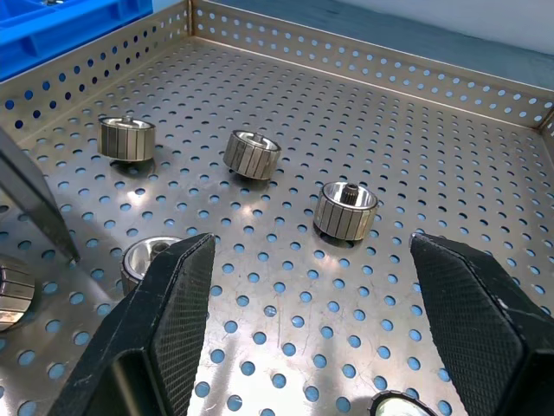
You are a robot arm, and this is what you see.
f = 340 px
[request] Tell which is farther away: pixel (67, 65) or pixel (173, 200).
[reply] pixel (67, 65)
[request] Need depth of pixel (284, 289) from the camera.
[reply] 18.3 cm
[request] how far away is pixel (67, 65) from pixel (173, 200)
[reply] 14.1 cm
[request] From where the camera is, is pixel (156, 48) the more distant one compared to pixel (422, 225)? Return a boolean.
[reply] true
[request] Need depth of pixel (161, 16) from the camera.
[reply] 34.2 cm
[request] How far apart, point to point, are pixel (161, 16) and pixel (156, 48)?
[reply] 3.1 cm
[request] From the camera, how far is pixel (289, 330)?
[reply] 16.7 cm
